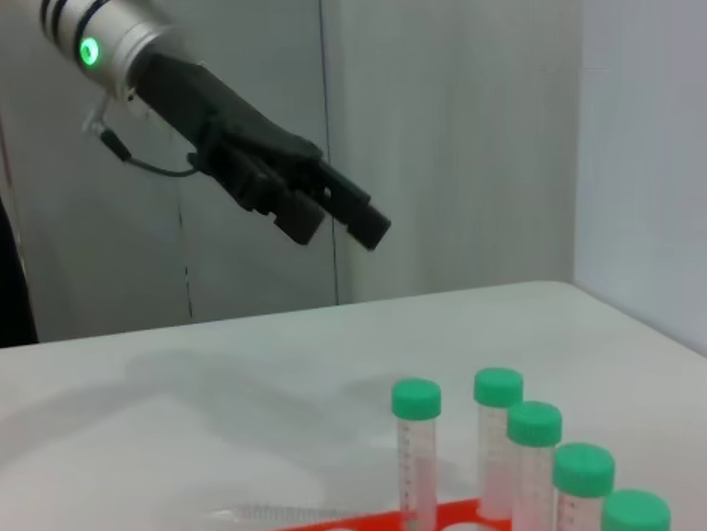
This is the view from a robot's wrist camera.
**Question:** how far past point (123, 389) is point (150, 149), depth-wise
1. 1.4 meters
2. 0.4 meters
3. 0.9 meters
4. 0.6 meters
**Answer:** 1. 1.4 meters

**Question:** Not the pixel distance, the real one: how far is point (150, 149) from point (219, 204)? No need to be exact.
**Answer:** 0.2 meters

**Question:** How much distance separates the camera from point (479, 183)?
1. 0.5 meters
2. 0.3 meters
3. 1.4 meters
4. 0.8 meters
**Answer:** 3. 1.4 meters

**Question:** Is point (543, 407) in front of point (179, 265), as seen from the camera?
1. Yes
2. No
**Answer:** 1. Yes

